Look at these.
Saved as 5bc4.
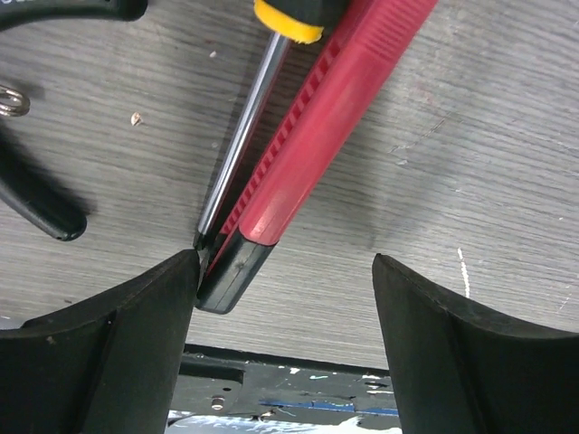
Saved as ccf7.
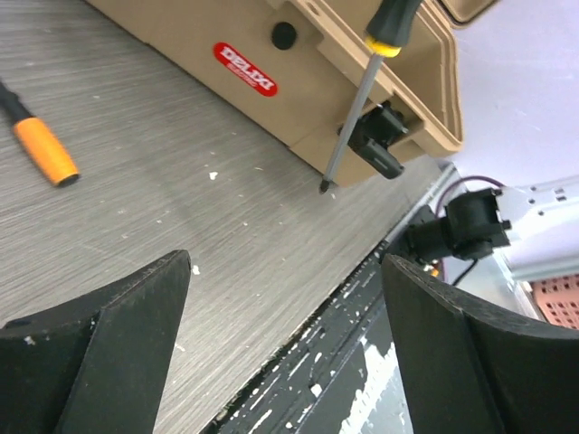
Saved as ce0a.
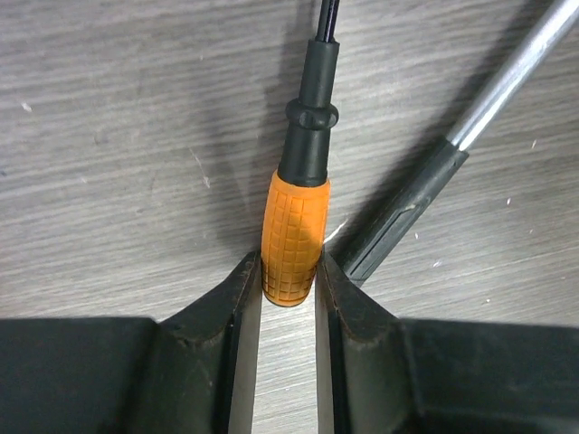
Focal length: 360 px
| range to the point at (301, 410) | 0.236 m |
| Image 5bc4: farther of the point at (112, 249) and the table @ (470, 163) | the point at (112, 249) |
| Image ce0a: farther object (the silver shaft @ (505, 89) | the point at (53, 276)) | the point at (53, 276) |
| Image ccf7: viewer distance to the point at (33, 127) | 0.268 m |
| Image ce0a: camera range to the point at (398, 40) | 0.106 m |
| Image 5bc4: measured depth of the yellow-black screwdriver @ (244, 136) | 0.113 m |
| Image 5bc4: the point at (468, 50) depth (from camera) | 0.099 m |
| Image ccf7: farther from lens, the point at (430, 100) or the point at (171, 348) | the point at (430, 100) |
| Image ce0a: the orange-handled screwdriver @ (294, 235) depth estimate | 0.120 m |
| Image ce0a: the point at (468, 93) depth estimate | 0.120 m |
